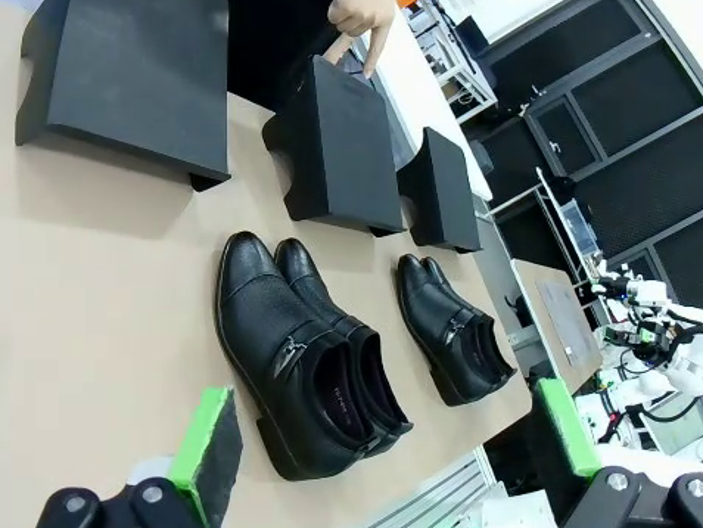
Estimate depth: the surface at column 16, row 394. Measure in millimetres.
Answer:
325 millimetres
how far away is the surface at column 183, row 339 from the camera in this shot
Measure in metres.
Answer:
0.483 metres
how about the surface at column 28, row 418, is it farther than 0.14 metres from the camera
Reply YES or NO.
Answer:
YES
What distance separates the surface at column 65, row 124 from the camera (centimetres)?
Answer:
37.6 centimetres
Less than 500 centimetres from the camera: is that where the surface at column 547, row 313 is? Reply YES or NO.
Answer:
YES
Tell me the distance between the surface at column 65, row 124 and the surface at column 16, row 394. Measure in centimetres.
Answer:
21.0 centimetres
